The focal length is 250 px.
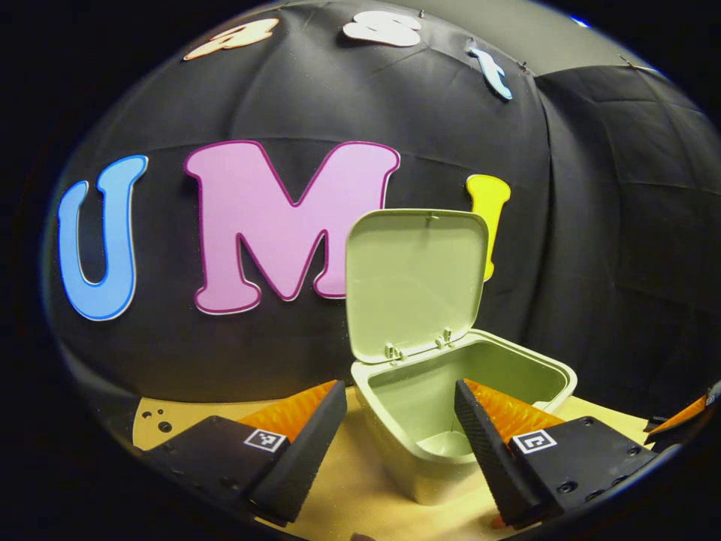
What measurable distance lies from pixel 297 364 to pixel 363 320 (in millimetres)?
269

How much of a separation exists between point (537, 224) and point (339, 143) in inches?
24.82

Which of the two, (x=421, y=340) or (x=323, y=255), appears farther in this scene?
(x=323, y=255)

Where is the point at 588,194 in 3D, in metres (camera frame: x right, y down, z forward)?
(0.677, -0.282, 0.446)

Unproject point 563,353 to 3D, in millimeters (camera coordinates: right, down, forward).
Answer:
(665, 317, 541)

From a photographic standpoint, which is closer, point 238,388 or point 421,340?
point 421,340

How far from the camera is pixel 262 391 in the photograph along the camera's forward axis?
0.430m

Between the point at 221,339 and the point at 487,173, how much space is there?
2.225 ft

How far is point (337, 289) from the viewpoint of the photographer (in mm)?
407

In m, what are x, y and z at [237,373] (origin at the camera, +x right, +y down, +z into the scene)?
(-0.253, 0.223, 0.394)

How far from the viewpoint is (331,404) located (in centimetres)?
11.6

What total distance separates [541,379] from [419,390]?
17.2cm

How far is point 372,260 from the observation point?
239 mm

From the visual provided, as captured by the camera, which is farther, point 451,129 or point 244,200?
point 451,129

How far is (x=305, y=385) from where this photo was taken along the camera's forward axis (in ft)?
1.518

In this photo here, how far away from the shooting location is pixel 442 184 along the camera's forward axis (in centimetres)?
43.5

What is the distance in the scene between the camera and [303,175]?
0.336 metres

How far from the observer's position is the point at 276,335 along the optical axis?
398 mm

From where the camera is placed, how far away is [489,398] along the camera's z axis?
0.333ft

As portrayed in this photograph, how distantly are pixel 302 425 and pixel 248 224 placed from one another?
31.4 centimetres

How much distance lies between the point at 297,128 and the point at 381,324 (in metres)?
0.351
